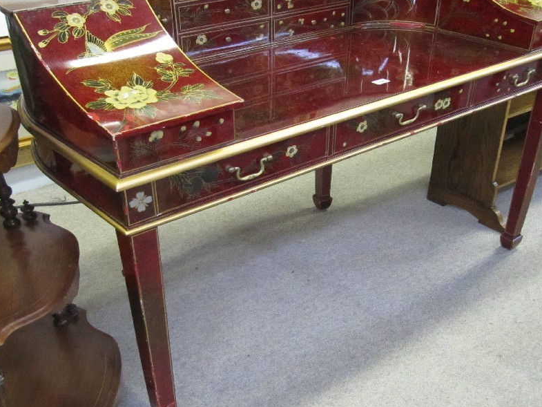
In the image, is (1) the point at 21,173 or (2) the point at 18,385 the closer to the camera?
(2) the point at 18,385

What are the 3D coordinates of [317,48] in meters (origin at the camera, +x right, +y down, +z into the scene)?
(0.14, -0.48, 1.86)

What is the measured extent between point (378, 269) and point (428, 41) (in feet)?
2.80

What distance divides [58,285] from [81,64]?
0.52 m

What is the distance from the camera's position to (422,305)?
2096 mm

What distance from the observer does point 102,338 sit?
1829mm

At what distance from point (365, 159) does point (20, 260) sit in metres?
1.99

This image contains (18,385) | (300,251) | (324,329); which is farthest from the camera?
(300,251)

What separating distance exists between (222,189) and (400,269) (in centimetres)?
116

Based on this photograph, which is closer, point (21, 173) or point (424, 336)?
point (424, 336)

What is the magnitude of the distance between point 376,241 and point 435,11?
0.92 m

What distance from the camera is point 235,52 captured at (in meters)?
1.79

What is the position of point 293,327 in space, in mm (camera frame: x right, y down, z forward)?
(74, 409, 2015)

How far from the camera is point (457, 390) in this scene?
1.76 metres

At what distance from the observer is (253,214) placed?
8.70 feet

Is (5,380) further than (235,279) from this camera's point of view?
No

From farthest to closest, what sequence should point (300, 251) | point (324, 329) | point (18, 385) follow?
1. point (300, 251)
2. point (324, 329)
3. point (18, 385)

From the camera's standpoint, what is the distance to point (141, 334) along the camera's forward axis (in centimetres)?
143

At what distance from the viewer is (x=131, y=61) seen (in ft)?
4.12

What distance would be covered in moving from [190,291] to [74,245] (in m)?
0.67

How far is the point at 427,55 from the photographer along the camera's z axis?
1771mm

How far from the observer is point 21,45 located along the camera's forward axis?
128 centimetres

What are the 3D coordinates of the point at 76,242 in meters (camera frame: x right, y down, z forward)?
(-0.51, 0.10, 1.61)
